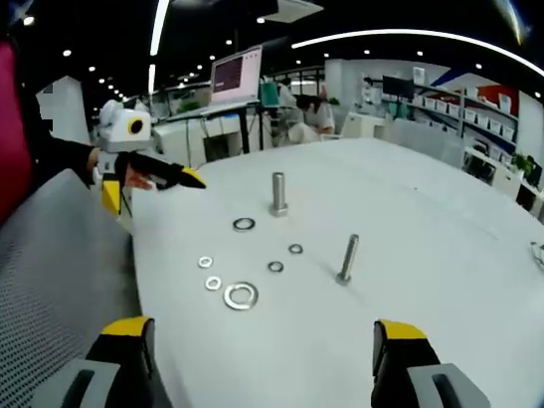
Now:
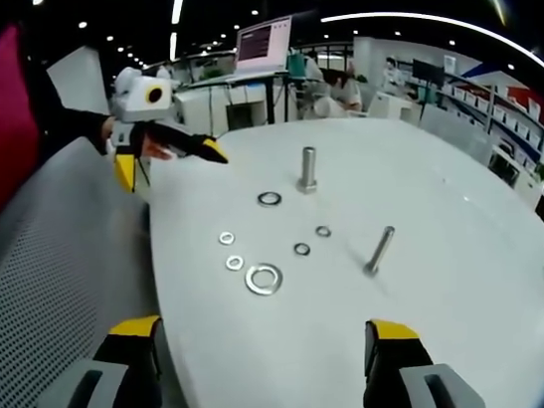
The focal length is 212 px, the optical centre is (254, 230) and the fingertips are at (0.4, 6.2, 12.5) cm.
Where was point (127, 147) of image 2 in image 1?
[113, 175]
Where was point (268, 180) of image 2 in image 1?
[242, 207]
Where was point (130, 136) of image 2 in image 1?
[115, 165]
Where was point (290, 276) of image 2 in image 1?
[266, 291]
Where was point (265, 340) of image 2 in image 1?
[245, 352]
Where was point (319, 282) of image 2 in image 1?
[294, 294]
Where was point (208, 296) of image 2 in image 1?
[189, 314]
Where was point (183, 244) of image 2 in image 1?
[165, 269]
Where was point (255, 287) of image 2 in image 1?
[233, 303]
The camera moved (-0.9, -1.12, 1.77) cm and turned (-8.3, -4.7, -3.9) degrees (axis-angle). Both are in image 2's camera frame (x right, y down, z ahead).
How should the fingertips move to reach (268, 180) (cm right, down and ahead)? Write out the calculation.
Match in image 1: (242, 207)
Lens distortion: small
With the camera's turn undone = (242, 207) rotated by (8.3, 4.7, 3.9) degrees = (262, 175)
Disparity in x = 262 - 268 = -6 px, too small to triangulate
Depth: about 34.4 cm
Right of the camera: about 2.2 cm
Down from the camera: about -8.3 cm
From the fingertips = (right, down, depth) - fingertips = (2.2, -8.3, 34.4) - (0.4, 6.2, 12.5) = (1.8, -14.5, 21.9) cm
Between the fingers? no
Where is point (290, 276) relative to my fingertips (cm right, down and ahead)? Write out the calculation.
Match in image 1: (266, 291)
Lens distortion: too large to triangulate
Depth: about 20.4 cm
Right of the camera: about 3.6 cm
Down from the camera: about 4.5 cm
From the fingertips = (right, down, depth) - fingertips = (3.6, 4.5, 20.4) - (0.4, 6.2, 12.5) = (3.2, -1.7, 7.9) cm
Between the fingers? no
